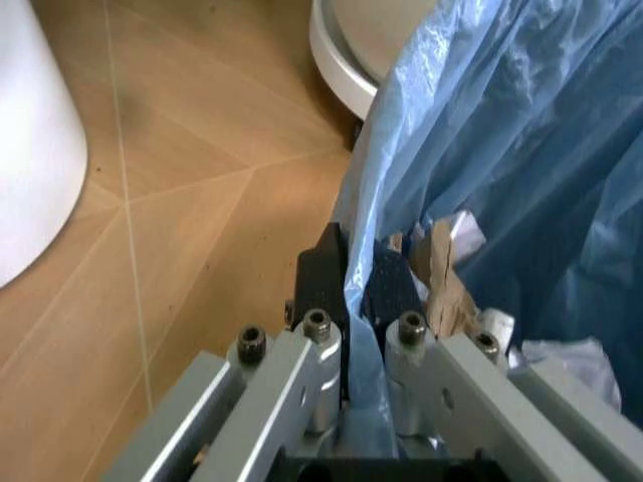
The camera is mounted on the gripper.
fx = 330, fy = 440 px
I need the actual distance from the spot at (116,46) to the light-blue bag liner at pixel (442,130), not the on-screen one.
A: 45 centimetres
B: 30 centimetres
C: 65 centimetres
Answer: C
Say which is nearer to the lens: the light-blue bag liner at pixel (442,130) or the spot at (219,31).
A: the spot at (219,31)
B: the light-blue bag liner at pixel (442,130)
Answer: B
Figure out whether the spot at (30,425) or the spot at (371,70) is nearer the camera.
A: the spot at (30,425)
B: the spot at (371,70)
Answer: A
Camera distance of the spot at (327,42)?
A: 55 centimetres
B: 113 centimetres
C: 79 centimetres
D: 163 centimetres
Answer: A
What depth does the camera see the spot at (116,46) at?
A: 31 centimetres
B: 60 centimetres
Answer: B
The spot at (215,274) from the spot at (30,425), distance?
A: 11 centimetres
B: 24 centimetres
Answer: B
